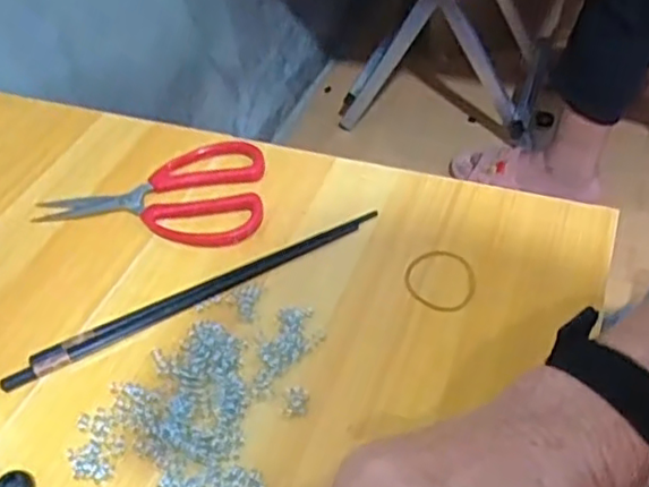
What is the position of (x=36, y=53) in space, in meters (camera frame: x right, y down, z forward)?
(-0.316, -0.209, 0.805)

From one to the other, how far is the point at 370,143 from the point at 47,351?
3.607 ft

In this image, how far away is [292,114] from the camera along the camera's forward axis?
1442mm

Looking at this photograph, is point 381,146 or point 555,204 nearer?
point 555,204

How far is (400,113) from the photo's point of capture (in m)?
1.524

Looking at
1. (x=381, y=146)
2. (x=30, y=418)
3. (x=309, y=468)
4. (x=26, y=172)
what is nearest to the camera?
(x=309, y=468)

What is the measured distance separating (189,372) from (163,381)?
0.050 feet

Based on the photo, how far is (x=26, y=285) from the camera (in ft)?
1.598

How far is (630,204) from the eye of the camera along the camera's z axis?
1.206 metres

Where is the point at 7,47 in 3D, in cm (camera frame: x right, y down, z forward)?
(-33.5, -20.8, 77.5)

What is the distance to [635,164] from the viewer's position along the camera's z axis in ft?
4.101

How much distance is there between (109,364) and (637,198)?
103.9 centimetres

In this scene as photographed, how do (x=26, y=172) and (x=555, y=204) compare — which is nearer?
(x=555, y=204)

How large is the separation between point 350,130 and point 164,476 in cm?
116.8

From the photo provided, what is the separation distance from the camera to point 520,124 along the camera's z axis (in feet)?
4.359

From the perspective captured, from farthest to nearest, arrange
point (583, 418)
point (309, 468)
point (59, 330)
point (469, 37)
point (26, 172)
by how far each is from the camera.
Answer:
point (469, 37), point (26, 172), point (59, 330), point (309, 468), point (583, 418)

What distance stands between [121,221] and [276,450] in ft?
0.735

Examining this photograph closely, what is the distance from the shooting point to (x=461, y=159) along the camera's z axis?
4.497 ft

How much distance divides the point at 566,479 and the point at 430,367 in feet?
0.541

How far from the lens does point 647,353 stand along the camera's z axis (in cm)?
27.4

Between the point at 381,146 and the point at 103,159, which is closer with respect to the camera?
the point at 103,159

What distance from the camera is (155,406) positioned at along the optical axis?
0.403m

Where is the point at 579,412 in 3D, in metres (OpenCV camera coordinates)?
(0.097, 0.064, 0.268)
